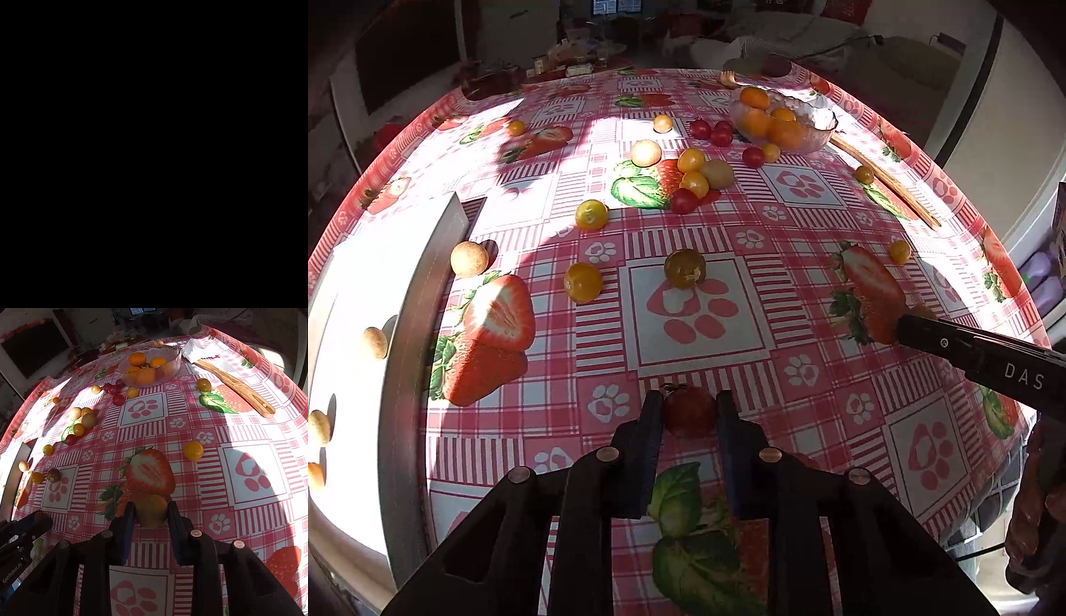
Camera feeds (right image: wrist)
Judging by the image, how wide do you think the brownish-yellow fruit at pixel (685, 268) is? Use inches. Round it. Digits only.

1

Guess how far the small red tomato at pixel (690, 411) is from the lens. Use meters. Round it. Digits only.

0.11

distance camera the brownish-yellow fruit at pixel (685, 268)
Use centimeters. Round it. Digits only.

15

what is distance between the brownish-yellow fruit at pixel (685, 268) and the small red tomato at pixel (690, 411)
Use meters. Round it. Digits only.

0.07

